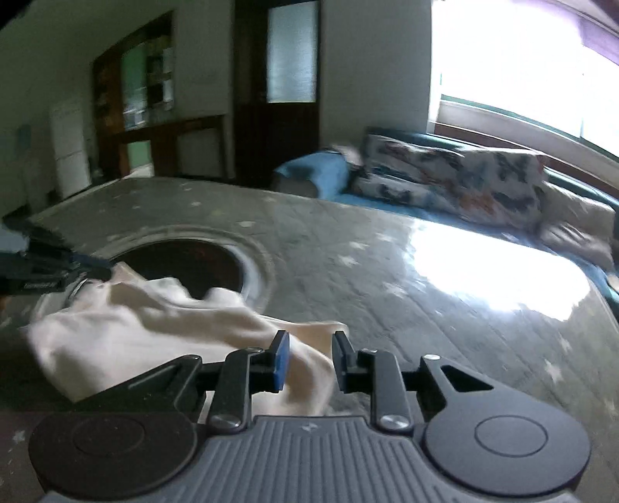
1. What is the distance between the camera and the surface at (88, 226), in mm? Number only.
447
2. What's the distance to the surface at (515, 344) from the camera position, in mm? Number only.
222
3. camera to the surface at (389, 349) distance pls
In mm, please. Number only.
228
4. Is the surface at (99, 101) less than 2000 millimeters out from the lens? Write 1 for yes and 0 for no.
0
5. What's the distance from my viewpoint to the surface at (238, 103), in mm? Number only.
2185
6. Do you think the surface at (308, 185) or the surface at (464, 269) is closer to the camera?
surface at (464, 269)
